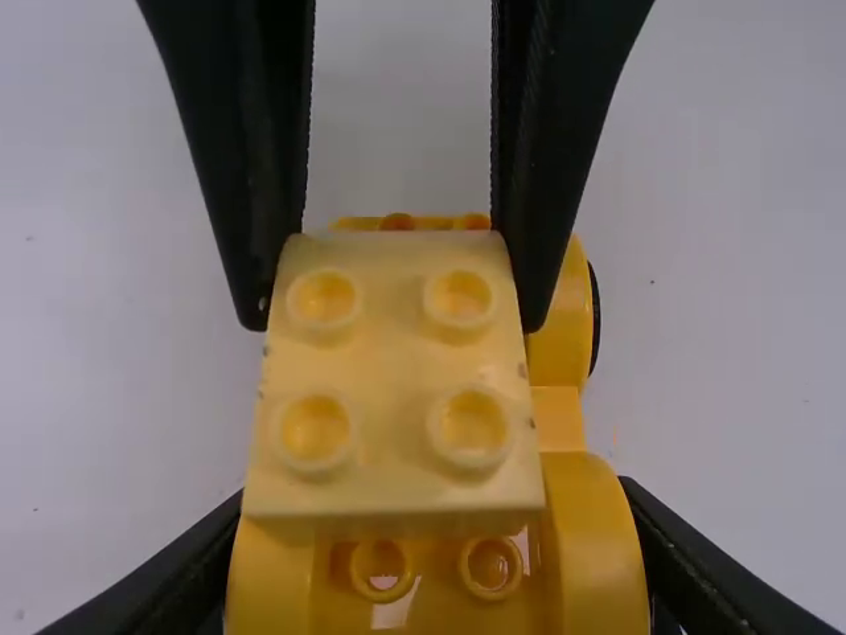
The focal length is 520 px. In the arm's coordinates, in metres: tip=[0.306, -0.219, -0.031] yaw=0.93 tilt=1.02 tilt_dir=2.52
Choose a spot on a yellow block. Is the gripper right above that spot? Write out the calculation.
Yellow block: at (394, 430)
Going straight down, the gripper lands at: (437, 509)
Gap right in the image ≈ -0.004 m
Gap up in the image ≈ 0.000 m
Image right, in the arm's axes = (cos(yaw), sin(yaw)) = (cos(0.93), sin(0.93)) = (0.598, 0.802)
Image up, in the arm's axes = (-sin(yaw), cos(yaw)) = (-0.802, 0.598)
Move = gap right × image right + gap up × image up = -0.004 × (0.598, 0.802) + 0.000 × (-0.802, 0.598) = (-0.002, -0.003) m
Goal = tip + move = (0.306, -0.219) + (-0.002, -0.003) = (0.304, -0.222) m
Length of the move = √((-0.002)² + (-0.003)²) = 0.004 m
Lined up (within 0.02 m)? 0.004 < 0.02, so yes
